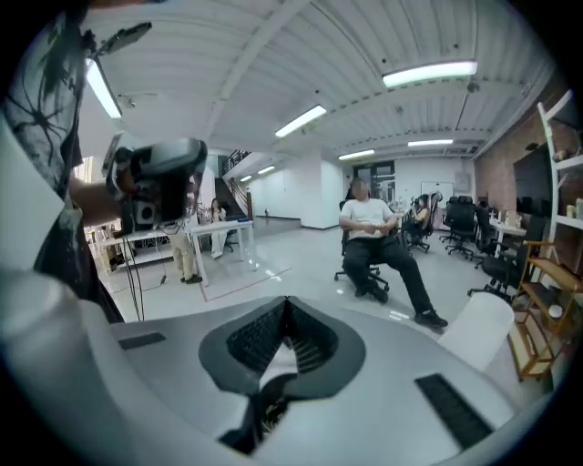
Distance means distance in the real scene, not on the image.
The distance separating the point at (417, 233) and the point at (391, 271) is roughly 1.31 m.
The point at (372, 152) sits 3.29 m from the camera.
The z-distance from the camera to the point at (417, 233) is 2.18 m.
